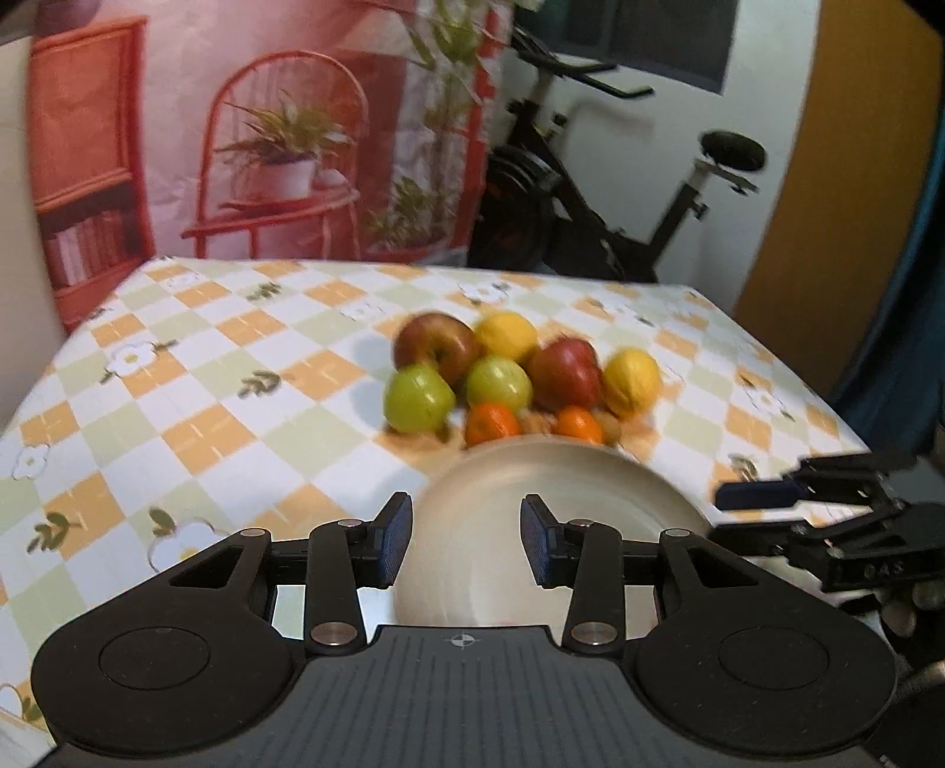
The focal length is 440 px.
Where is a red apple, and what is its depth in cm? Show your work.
Pixel: (437, 339)
Endpoints: (398, 333), (475, 360)
Size in pixels = sqrt((475 - 398)**2 + (360 - 333)**2) = 82 px
Physical size ~ 6.0 cm
Depth = focal length * physical size / size in pixels = 440 * 6.0 / 82 = 32.2 cm
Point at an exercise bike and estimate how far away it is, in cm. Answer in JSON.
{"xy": [520, 230], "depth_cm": 141.5}
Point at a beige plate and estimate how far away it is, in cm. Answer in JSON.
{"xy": [464, 572], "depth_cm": 22.4}
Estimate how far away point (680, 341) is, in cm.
50.5
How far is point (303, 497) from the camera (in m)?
0.254
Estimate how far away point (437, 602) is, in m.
0.204
